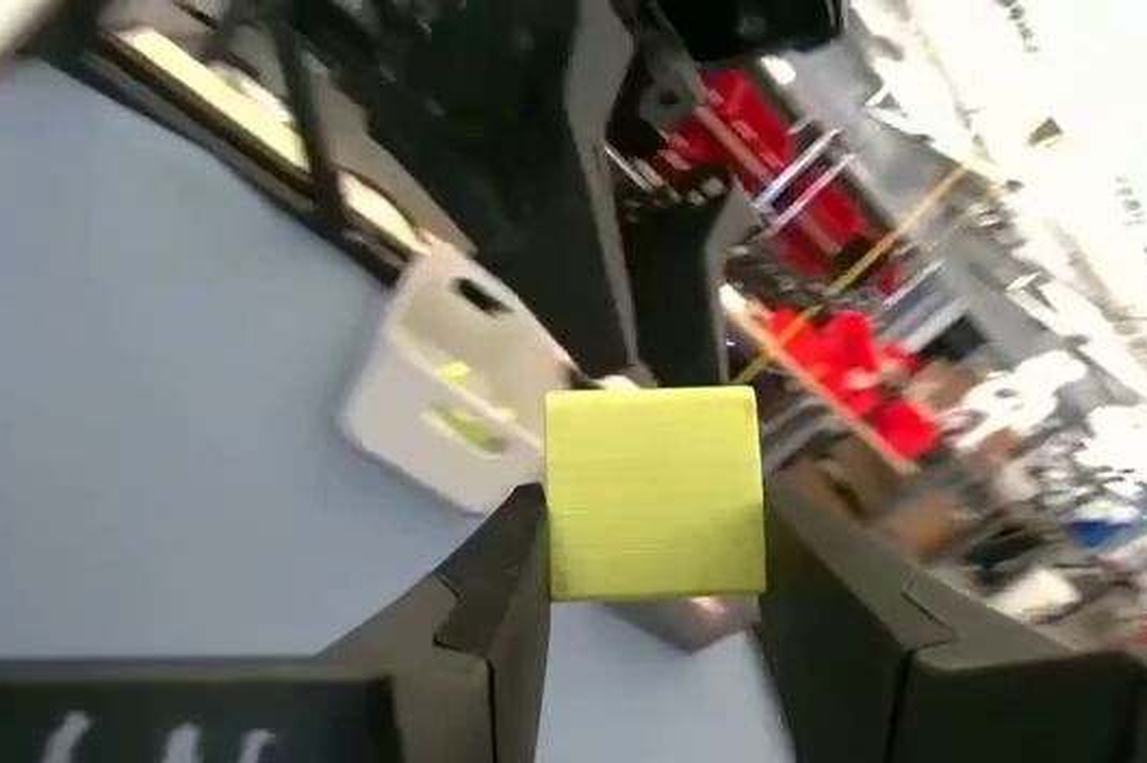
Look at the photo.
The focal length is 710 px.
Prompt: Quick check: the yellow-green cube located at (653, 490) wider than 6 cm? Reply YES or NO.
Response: NO

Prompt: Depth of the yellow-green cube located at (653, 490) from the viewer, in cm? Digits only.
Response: 10

